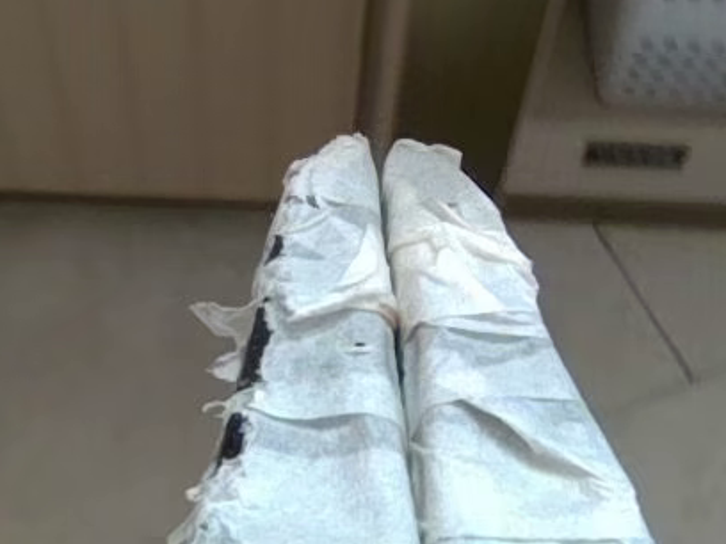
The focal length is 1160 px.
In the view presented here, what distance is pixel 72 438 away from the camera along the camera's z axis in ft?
2.550

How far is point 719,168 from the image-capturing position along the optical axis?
0.836 m

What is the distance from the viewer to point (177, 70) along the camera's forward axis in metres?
0.720

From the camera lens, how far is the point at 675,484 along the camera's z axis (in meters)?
0.796

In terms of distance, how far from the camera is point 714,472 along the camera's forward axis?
803 millimetres

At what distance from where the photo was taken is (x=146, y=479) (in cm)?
76.7

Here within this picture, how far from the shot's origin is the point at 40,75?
721mm
